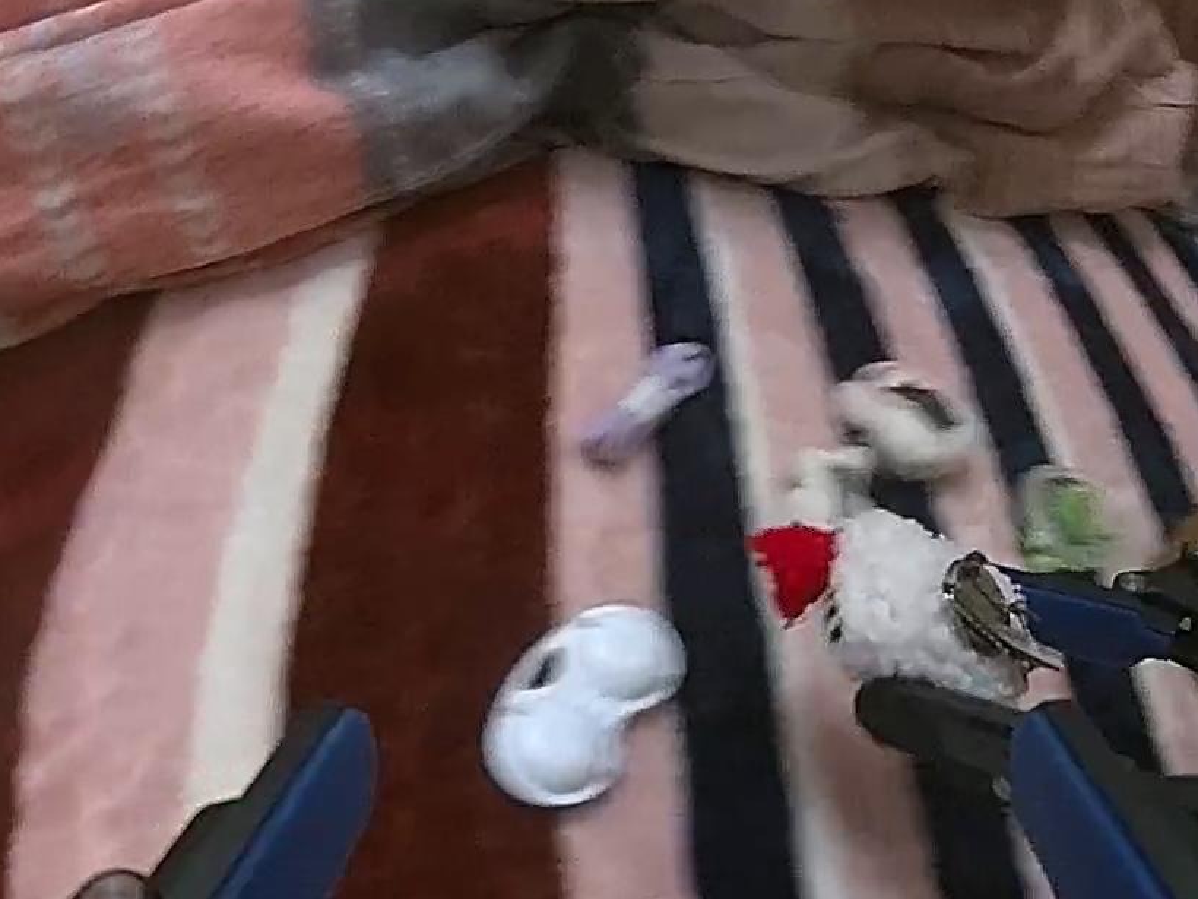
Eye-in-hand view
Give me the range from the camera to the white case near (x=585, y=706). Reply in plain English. The white case near (x=585, y=706) sits 221 millimeters from the camera.
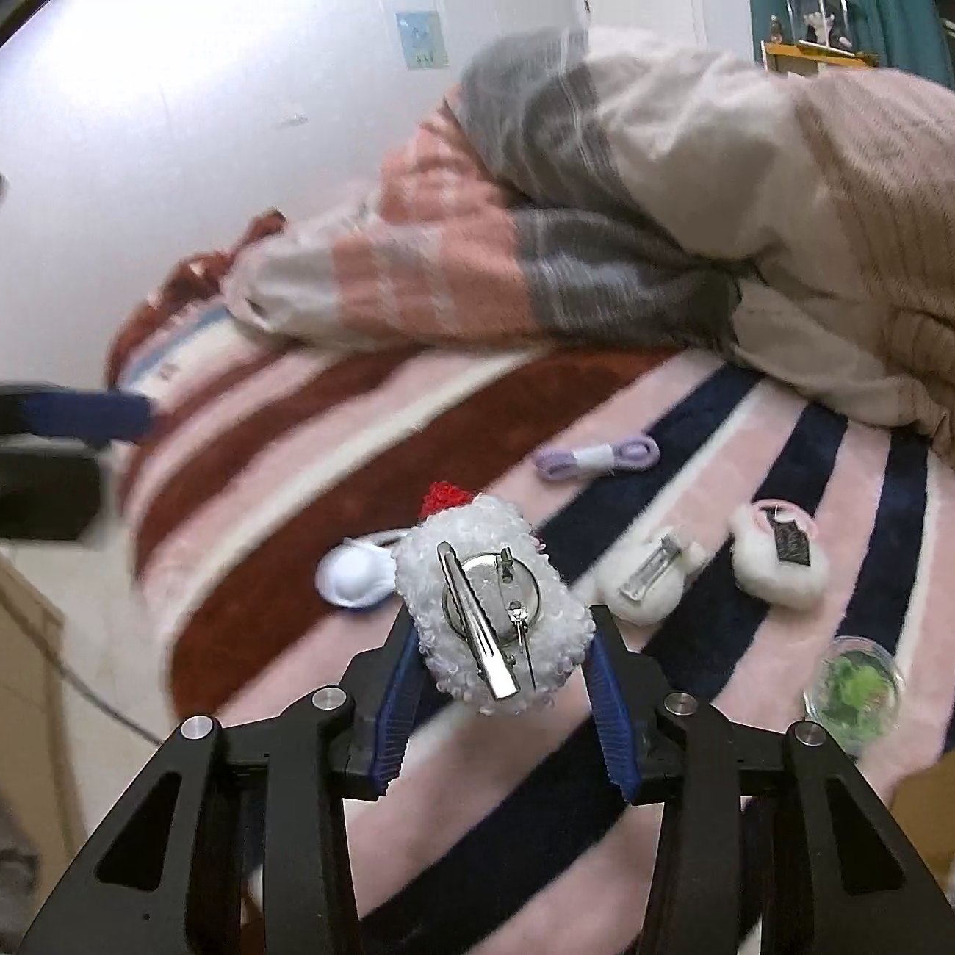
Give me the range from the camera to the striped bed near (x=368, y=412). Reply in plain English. The striped bed near (x=368, y=412) sits 286 millimeters from the camera.
